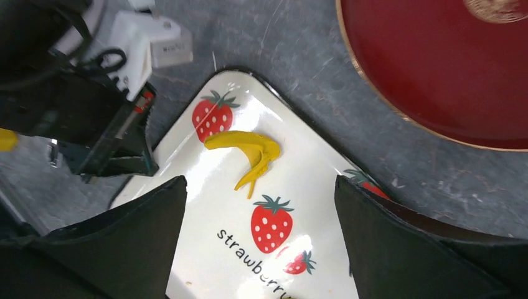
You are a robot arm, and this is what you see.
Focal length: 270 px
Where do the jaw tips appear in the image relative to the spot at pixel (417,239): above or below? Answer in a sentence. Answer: In the image, the jaw tips are above the spot at pixel (417,239).
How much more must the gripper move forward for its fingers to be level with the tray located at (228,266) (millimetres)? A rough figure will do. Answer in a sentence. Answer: Counting only the direction the gripper points, the tray located at (228,266) is ahead of the jaw tips by 12 millimeters.
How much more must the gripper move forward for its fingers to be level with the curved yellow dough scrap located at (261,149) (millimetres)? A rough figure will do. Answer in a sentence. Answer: Counting only the direction the gripper points, the curved yellow dough scrap located at (261,149) is ahead of the jaw tips by 101 millimeters.
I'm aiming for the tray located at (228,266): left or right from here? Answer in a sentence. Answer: Horizontally, the tray located at (228,266) is offset from the gripper to the left.
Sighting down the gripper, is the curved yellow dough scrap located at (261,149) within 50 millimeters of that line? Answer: no
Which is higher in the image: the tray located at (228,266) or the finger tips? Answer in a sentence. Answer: In the image, the finger tips appear higher than the tray located at (228,266).
